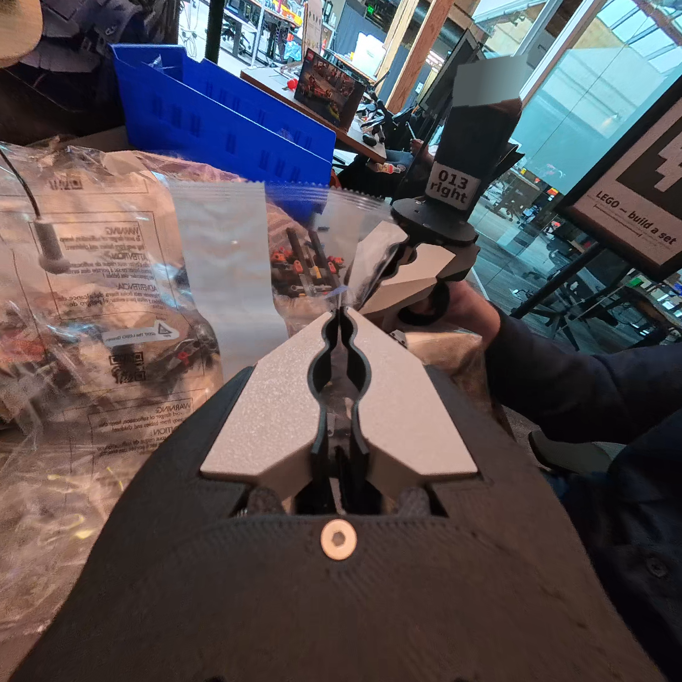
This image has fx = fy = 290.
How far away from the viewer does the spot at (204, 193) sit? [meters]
Approximately 0.13 m
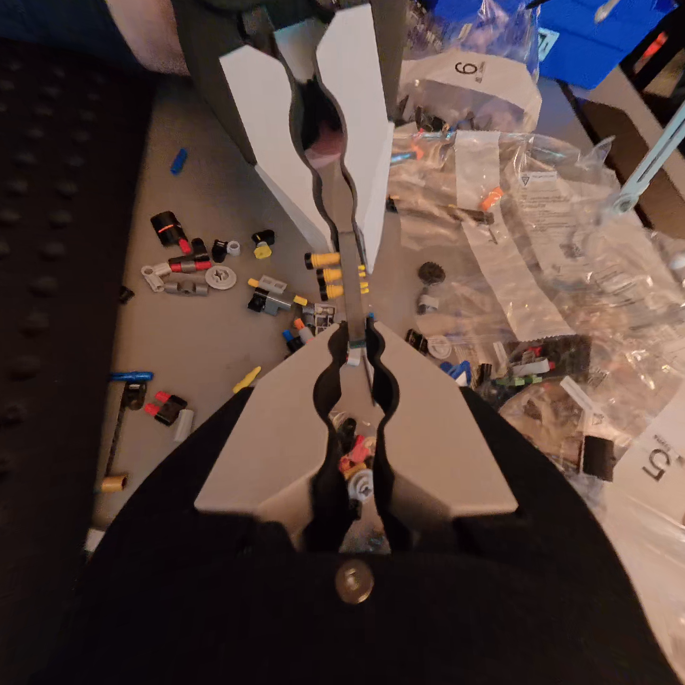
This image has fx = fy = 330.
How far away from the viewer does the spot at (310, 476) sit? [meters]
Approximately 0.07 m
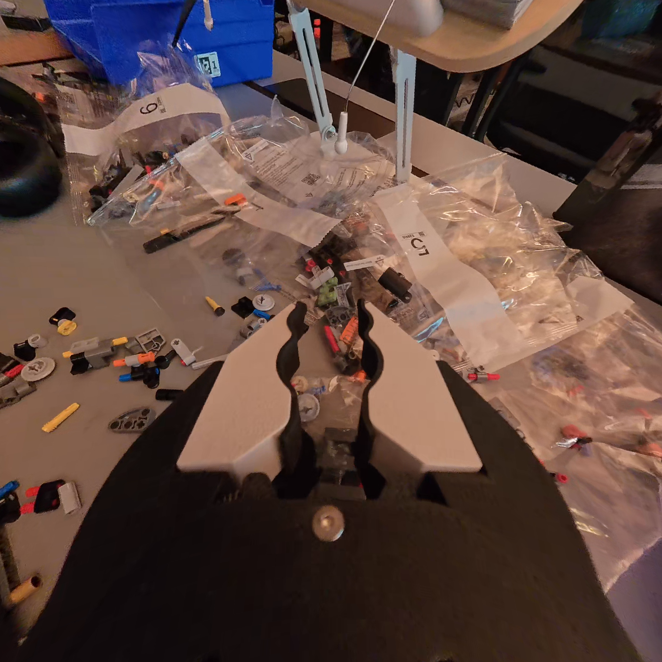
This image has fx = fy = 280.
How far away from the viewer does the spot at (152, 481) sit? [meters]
Approximately 0.06 m
